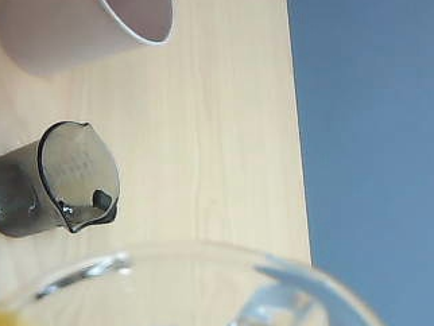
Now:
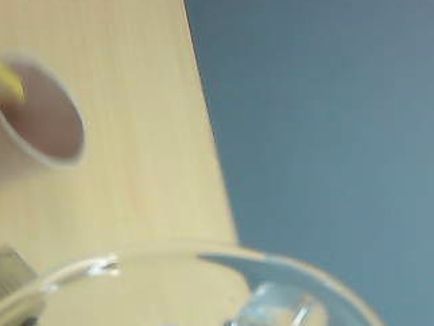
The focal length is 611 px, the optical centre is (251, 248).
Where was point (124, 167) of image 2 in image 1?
[201, 68]
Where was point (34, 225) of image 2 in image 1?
[106, 110]
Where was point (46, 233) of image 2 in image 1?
[117, 120]
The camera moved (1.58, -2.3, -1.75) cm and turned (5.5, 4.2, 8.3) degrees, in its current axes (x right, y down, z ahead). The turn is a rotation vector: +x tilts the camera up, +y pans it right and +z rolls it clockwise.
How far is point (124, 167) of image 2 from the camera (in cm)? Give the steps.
In image 1: (201, 68)
Lens distortion: small
Without the rotation = (201, 68) rotated by (-5.5, -4.2, -8.3) degrees = (136, 141)
Disparity in y = 141 − 167 = -26 px
Pixels from centre = 141 − 248 = -107 px
Depth = (focal length × move down − pixels from centre × move ahead) ÷ disparity = (611 × (-2.3) − (-107) × (-1.75)) ÷ (-26) = (-1405.3 − 187.25) ÷ (-26) = -1592.55 ÷ (-26) = 61.3 cm
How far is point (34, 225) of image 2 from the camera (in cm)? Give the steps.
In image 1: (106, 110)
Lens distortion: small
Without the rotation = (106, 110) rotated by (-5.5, -4.2, -8.3) degrees = (46, 194)
Disparity in y = 194 − 225 = -31 px
Pixels from centre = 194 − 248 = -54 px
Depth = (focal length × move down − pixels from centre × move ahead) ÷ disparity = (611 × (-2.3) − (-54) × (-1.75)) ÷ (-31) = (-1405.3 − 94.5) ÷ (-31) = -1499.8 ÷ (-31) = 48.4 cm
